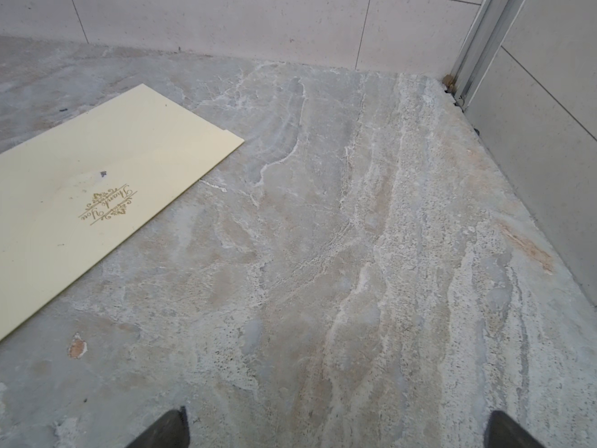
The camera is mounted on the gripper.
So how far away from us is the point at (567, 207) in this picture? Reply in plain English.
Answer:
Close to 29.4 centimeters.
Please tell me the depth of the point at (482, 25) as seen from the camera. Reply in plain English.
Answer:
38.8 centimeters, roughly.
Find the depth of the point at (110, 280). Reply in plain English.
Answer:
I'd estimate 19.0 centimeters.
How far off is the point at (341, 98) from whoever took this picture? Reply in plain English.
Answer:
It's about 34.8 centimeters away.
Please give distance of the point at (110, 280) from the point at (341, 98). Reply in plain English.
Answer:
Approximately 27.5 centimeters.
